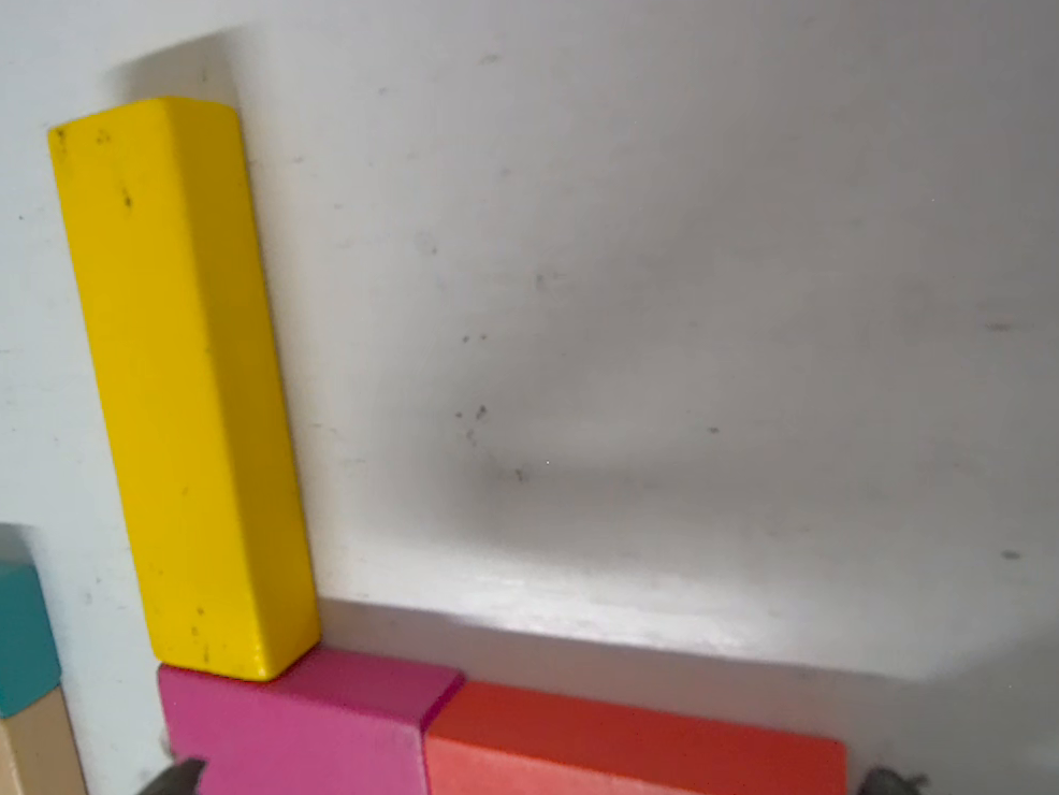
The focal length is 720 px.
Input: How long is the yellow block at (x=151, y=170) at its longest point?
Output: about 8.9cm
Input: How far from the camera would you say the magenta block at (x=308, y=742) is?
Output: about 12.4cm
